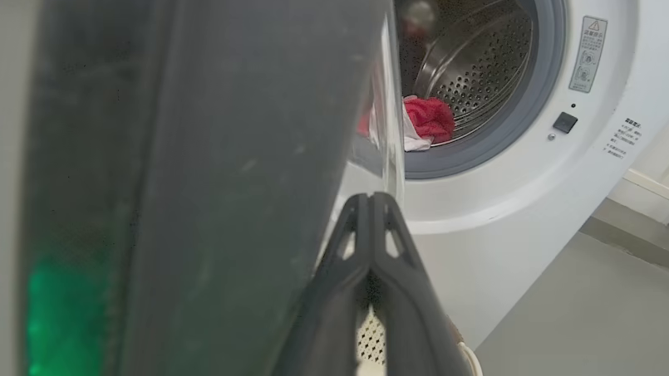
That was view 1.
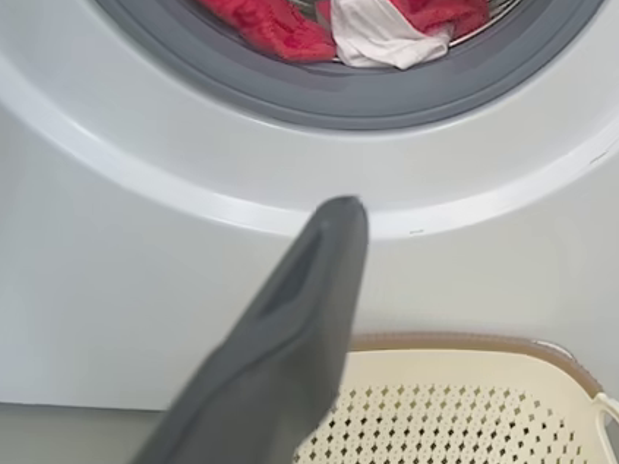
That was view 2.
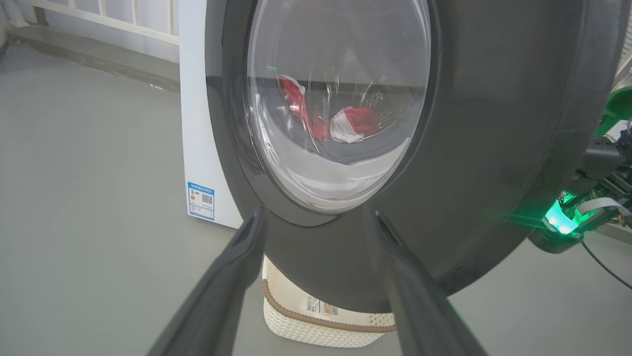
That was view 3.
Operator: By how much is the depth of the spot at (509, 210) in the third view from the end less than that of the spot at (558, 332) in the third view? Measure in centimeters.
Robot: 12.8 cm
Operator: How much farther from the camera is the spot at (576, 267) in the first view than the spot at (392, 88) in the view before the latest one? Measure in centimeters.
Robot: 61.8 cm
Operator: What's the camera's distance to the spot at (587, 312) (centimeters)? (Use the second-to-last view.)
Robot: 54.0 cm
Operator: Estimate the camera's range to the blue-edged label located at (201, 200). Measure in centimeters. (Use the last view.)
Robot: 60.4 cm
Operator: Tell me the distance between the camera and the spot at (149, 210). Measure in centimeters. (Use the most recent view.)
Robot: 64.8 cm
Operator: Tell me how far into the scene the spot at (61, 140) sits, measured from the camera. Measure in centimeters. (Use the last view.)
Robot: 78.0 cm
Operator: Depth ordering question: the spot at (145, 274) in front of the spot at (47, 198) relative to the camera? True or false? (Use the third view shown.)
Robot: true
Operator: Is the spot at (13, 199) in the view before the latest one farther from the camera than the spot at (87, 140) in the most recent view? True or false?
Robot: false
